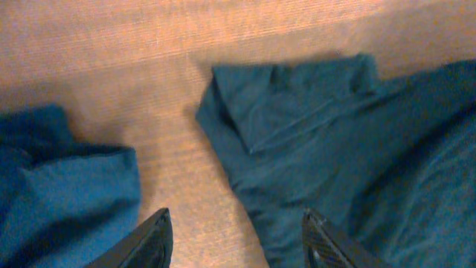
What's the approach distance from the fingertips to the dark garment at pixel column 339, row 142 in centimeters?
Roughly 12.1cm

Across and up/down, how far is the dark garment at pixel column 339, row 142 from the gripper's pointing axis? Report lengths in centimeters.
9.1cm right, 3.0cm down

